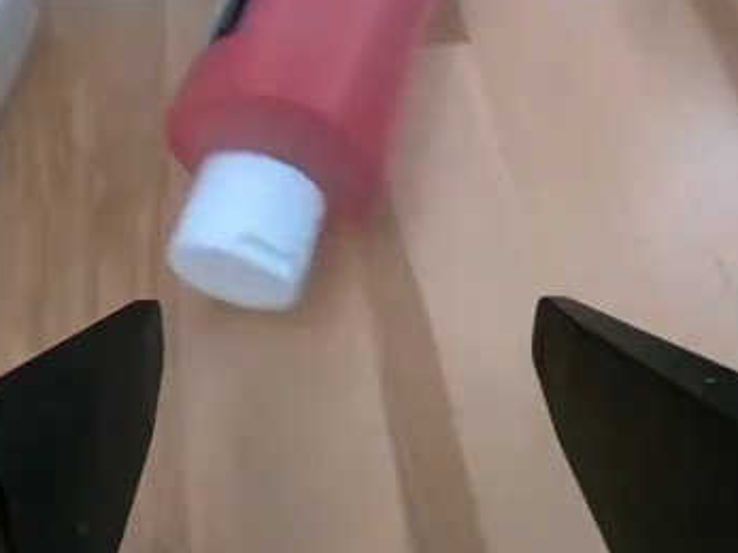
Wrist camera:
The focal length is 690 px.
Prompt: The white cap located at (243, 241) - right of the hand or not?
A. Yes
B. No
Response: B

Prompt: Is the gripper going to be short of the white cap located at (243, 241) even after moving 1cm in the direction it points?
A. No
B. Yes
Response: B

